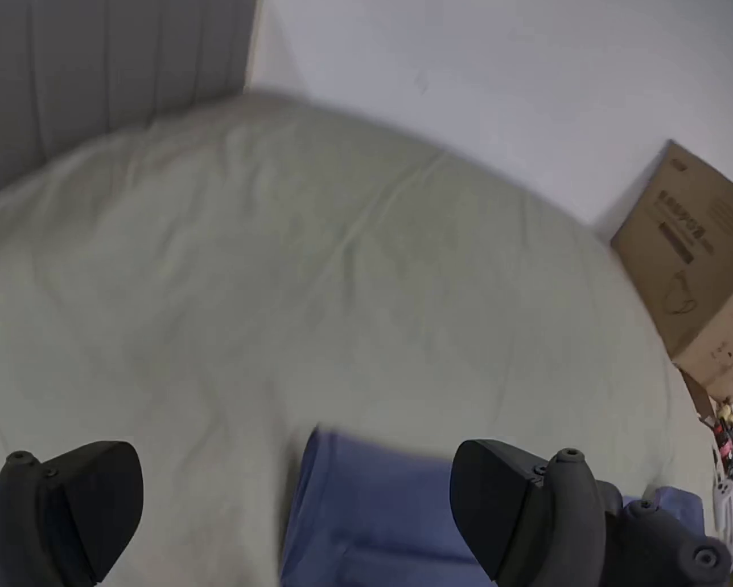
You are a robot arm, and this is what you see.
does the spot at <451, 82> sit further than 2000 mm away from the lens no
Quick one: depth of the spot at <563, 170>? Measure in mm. 973
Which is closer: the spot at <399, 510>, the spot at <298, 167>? spot at <399, 510>
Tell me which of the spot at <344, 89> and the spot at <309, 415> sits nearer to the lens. spot at <309, 415>
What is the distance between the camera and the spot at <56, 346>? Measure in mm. 196
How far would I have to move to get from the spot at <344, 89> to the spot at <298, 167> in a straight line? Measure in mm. 594
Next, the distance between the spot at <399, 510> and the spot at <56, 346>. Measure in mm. 338
